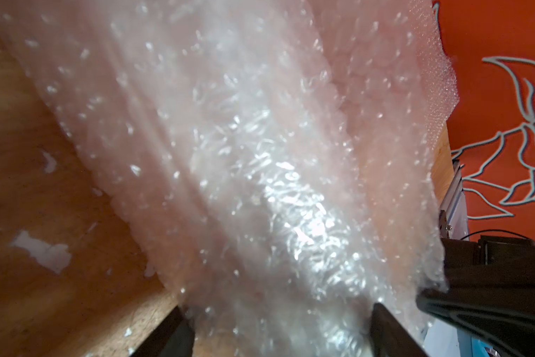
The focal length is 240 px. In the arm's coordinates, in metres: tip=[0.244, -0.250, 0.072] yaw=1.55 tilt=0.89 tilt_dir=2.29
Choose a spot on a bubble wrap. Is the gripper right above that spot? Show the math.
Bubble wrap: pixel (241, 100)
Spot straight below the gripper: (215, 281)
Error right in the picture ≈ -0.033 m (as if seen from straight overhead; perspective puts the point's pixel right of the landing spot)
Error up in the picture ≈ 0.068 m
Picture right, in the arm's axes = (cos(yaw), sin(yaw)) = (cos(1.55), sin(1.55)) = (0.021, 1.000)
Picture up, in the arm's axes = (-sin(yaw), cos(yaw)) = (-1.000, 0.021)
Move = error right * picture right + error up * picture up = -0.033 * (0.021, 1.000) + 0.068 * (-1.000, 0.021) = (-0.069, -0.032) m
New position = tip + move = (0.244, -0.250) + (-0.069, -0.032) = (0.175, -0.282) m
Length of the move = sqrt((-0.069)^2 + (-0.032)^2) = 0.076 m
Lined up (within 0.02 m)? 0.076 >= 0.02, so no
